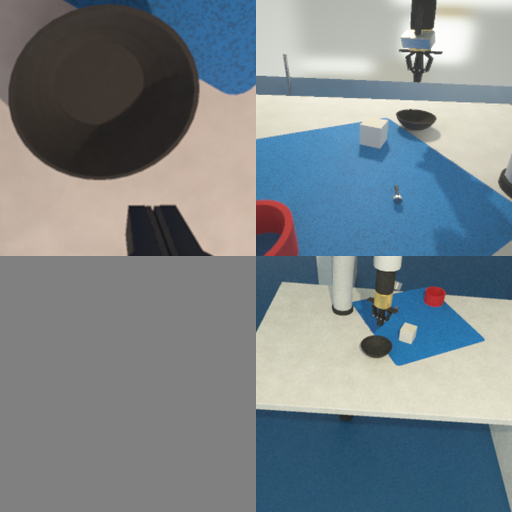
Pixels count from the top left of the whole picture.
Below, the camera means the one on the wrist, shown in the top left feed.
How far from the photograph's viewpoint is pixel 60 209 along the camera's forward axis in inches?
11.17

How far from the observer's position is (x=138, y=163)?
233 millimetres

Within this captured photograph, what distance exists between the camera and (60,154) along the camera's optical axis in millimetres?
227

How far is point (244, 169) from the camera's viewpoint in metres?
0.289

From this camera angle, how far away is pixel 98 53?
0.717 feet

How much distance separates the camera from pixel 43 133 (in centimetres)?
22.2

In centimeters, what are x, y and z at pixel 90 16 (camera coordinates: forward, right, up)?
(18.6, -2.2, 6.3)

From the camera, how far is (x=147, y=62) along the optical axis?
0.224 m

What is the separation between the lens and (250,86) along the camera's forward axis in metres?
0.252

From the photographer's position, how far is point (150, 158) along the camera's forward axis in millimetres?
231
